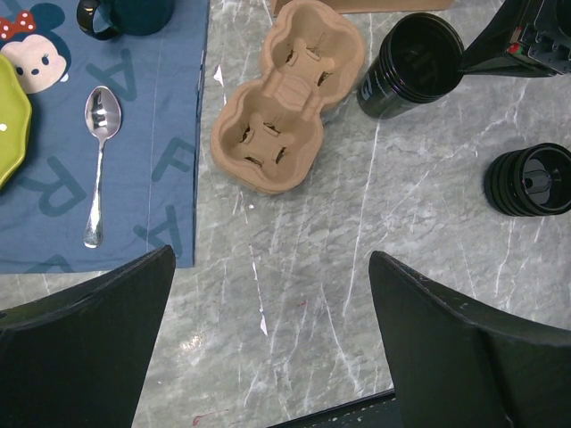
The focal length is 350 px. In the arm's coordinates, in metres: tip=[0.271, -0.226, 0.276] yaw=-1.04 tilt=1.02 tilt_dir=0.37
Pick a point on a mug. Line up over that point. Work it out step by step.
Mug: pixel (128, 17)
Where the gripper would land: (221, 257)
Error right in the picture ≈ -0.111 m
Error up in the picture ≈ 0.248 m
Picture right, in the arm's axes = (cos(yaw), sin(yaw)) = (cos(-1.04), sin(-1.04)) = (0.506, -0.862)
Picture up, in the arm's axes = (-sin(yaw), cos(yaw)) = (0.862, 0.506)
Move = error right * picture right + error up * picture up = -0.111 * (0.506, -0.862) + 0.248 * (0.862, 0.506) = (0.158, 0.221) m
Goal = tip + move = (0.271, -0.226) + (0.158, 0.221) = (0.429, -0.005) m
Length of the move = sqrt(0.158^2 + 0.221^2) = 0.272 m
Lined up before the move (within 0.02 m)? 0.272 >= 0.02, so no
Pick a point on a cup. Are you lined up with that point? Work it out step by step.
Cup: pixel (413, 71)
Where the gripper would land: (221, 257)
Error right in the picture ≈ 0.205 m
Error up in the picture ≈ 0.217 m
Picture right, in the arm's axes = (cos(yaw), sin(yaw)) = (cos(-1.04), sin(-1.04)) = (0.506, -0.862)
Picture up, in the arm's axes = (-sin(yaw), cos(yaw)) = (0.862, 0.506)
Move = error right * picture right + error up * picture up = 0.205 * (0.506, -0.862) + 0.217 * (0.862, 0.506) = (0.291, -0.067) m
Goal = tip + move = (0.271, -0.226) + (0.291, -0.067) = (0.562, -0.293) m
Length of the move = sqrt(0.291^2 + (-0.067)^2) = 0.299 m
Lined up (within 0.02 m)? 0.299 >= 0.02, so no
